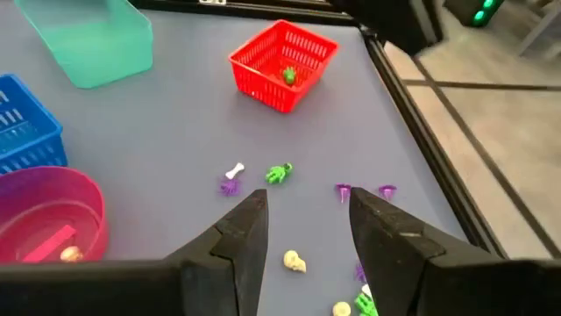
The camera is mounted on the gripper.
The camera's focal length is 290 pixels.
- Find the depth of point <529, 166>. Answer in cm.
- 180.2 cm.
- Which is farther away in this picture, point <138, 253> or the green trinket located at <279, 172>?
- The green trinket located at <279, 172>.
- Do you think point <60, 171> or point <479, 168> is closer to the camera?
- Point <60, 171>.
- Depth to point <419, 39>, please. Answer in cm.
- 14.5 cm.
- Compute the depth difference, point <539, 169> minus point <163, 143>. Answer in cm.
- 143.6 cm.
